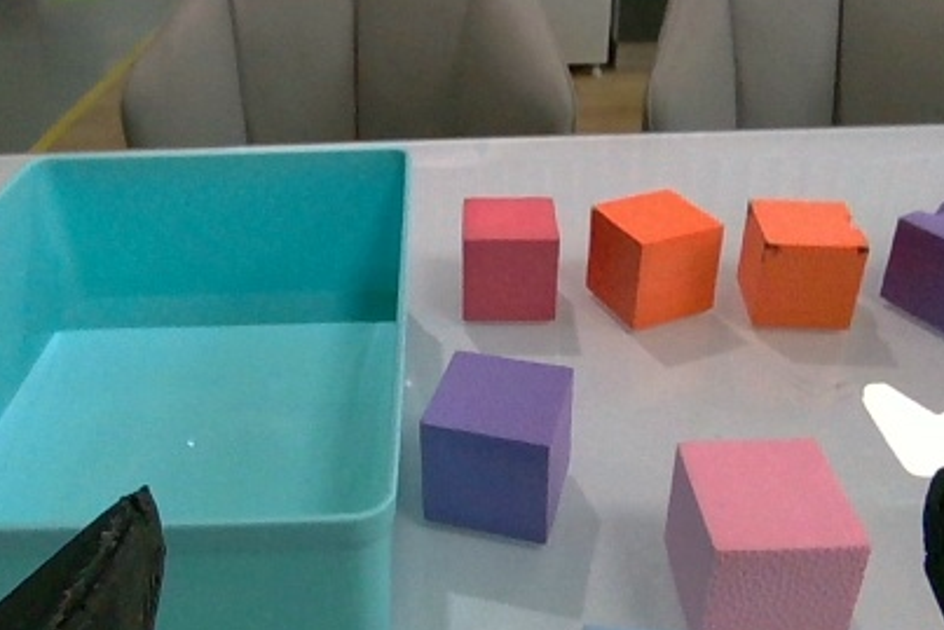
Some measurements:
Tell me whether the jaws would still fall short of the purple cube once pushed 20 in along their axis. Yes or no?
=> no
